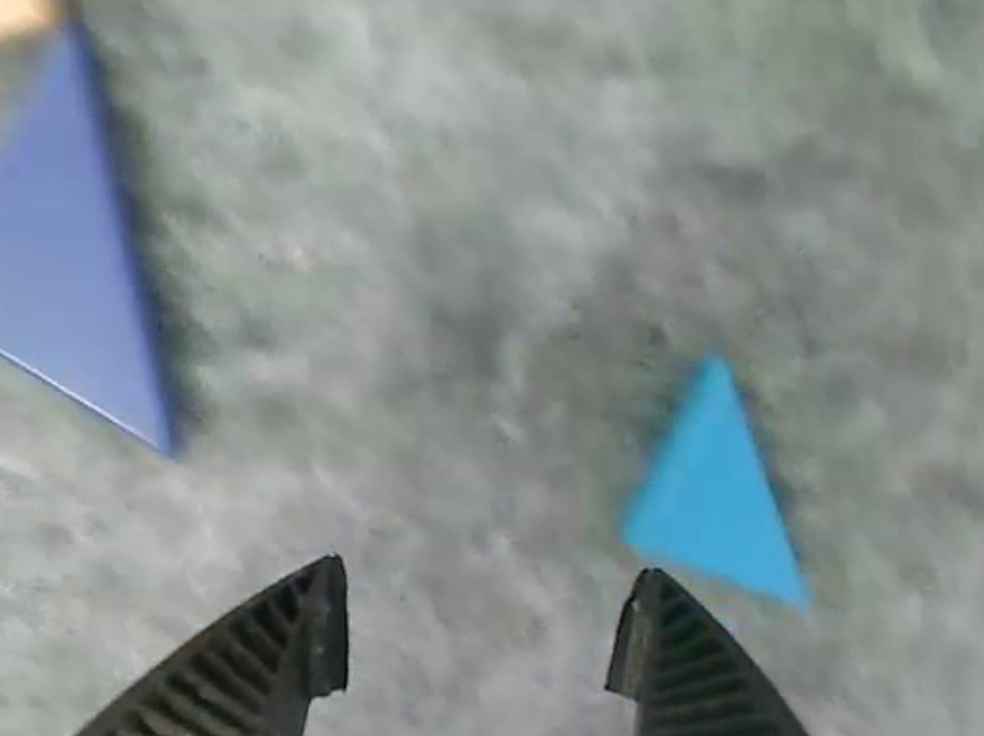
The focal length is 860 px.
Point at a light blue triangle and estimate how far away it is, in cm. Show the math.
Pixel: (714, 497)
Opposite edges: (622, 527), (770, 477)
Apparent size = sqrt((770 - 622)^2 + (527 - 477)^2) = 156 px
True size ≈ 2.5 cm
Distance from the camera = focal length * true size / apparent size = 860 * 2.5 / 156 = 13.8 cm
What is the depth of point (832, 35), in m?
0.130
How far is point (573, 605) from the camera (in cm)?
15.6
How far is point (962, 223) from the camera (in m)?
0.138
